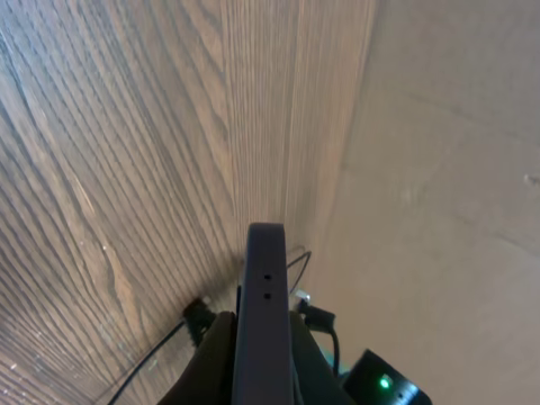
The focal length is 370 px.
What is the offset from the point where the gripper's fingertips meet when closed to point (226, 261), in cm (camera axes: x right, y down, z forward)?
(-4.0, 2.9, 29.4)

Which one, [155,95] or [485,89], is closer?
[155,95]

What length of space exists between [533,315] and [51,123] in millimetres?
632

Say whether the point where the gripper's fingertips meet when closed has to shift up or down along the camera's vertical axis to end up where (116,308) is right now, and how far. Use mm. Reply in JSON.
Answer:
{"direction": "down", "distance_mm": 46}

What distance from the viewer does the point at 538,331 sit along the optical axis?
1.788 feet

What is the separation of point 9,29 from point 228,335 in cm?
14.1

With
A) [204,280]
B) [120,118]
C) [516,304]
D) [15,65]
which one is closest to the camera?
[15,65]

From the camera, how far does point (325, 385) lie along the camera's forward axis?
0.196ft

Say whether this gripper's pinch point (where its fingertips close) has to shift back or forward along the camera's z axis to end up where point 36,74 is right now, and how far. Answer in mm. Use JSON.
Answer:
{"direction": "forward", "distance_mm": 52}

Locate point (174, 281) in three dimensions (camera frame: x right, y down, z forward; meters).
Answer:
(-0.085, 0.070, 0.319)

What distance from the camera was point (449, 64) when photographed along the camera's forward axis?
0.407m

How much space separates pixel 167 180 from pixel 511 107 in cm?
36.7

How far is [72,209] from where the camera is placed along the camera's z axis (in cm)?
19.4

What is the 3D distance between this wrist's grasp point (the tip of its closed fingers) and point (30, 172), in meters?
0.135

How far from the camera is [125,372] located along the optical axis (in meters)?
0.323

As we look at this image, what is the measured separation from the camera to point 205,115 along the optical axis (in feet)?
0.818

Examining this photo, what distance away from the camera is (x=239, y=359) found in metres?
0.068

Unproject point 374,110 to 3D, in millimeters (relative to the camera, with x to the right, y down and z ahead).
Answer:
(138, -122, 496)

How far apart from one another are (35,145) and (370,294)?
69.6 cm

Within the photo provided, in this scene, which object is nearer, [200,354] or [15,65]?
[200,354]

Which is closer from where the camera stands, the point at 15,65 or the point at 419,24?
the point at 15,65

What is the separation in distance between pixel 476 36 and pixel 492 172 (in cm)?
16.1

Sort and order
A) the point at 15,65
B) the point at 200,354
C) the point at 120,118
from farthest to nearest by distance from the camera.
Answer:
the point at 120,118, the point at 15,65, the point at 200,354

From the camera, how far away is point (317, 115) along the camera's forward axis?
0.409 meters

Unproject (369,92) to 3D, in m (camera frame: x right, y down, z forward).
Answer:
(0.129, -0.143, 0.483)

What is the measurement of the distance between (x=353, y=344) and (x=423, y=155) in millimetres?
592

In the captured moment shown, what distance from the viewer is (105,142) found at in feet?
0.628
